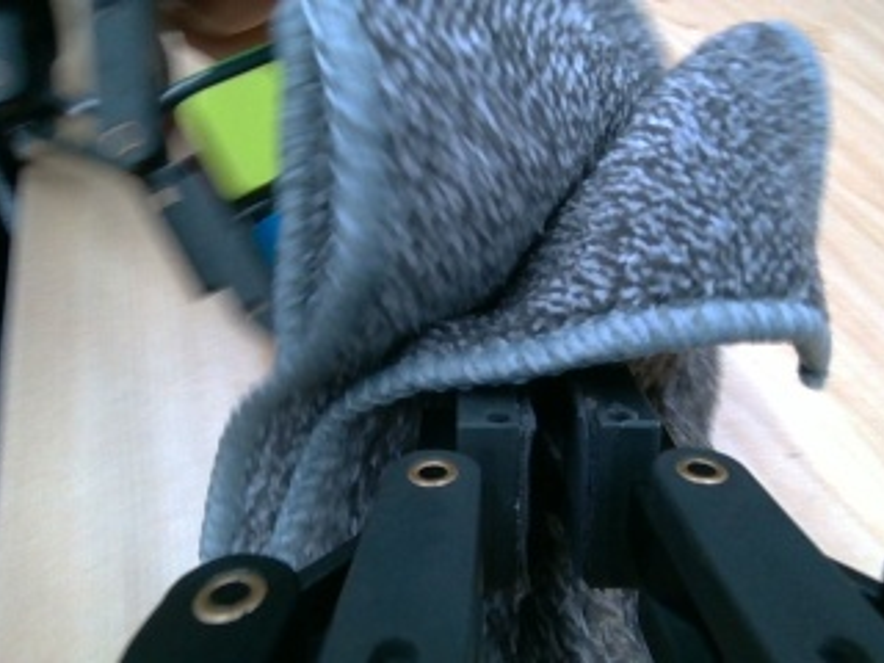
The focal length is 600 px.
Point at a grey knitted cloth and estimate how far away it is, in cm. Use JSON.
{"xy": [517, 208], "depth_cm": 8.5}
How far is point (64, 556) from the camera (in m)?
0.165
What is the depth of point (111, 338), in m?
0.208
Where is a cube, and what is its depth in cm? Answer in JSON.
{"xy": [238, 125], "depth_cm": 11.2}
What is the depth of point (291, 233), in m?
0.080
